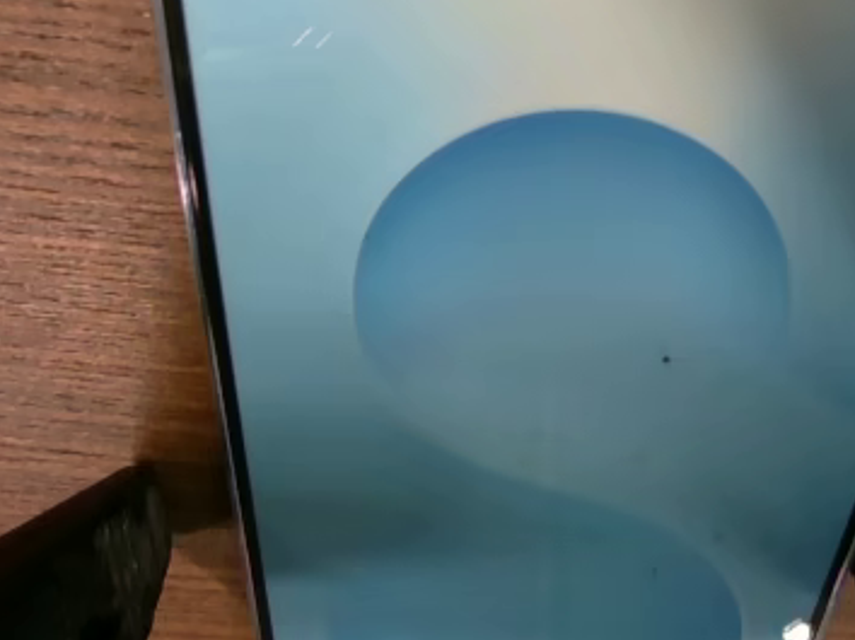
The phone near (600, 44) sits 0.06 metres from the gripper's fingertips.
